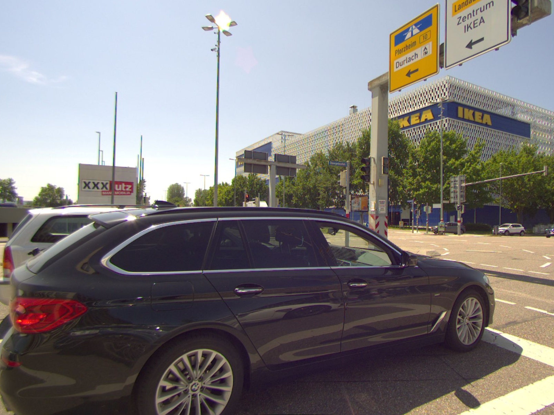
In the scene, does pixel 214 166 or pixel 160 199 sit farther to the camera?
pixel 214 166

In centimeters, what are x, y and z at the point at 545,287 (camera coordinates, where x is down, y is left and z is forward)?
(153, -531, 645)

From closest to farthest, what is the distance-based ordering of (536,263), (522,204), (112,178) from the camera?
(536,263), (112,178), (522,204)

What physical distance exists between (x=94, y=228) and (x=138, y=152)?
153 feet

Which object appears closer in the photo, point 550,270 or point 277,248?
point 277,248

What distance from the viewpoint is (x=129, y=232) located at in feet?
7.30

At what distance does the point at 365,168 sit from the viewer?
11211mm

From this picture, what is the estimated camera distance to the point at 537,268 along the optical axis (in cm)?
882

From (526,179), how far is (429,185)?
1349cm

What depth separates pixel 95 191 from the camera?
1328 inches

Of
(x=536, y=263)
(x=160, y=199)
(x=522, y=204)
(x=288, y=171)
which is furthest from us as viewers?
(x=522, y=204)

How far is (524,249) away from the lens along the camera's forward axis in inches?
547

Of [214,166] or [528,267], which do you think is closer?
[528,267]

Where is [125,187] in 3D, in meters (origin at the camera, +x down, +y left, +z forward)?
(-1.93, 14.99, 34.71)

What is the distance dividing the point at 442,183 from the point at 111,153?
42256 mm

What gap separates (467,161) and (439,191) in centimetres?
676

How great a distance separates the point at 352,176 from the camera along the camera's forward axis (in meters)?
67.9

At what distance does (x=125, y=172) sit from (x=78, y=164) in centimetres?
404

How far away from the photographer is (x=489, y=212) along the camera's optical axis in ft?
238

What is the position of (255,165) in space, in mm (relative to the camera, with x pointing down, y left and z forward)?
(-3351, 1770, 28329)

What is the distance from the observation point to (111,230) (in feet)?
7.20

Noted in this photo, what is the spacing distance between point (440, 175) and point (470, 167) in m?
4.43

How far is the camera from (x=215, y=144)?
23537 mm
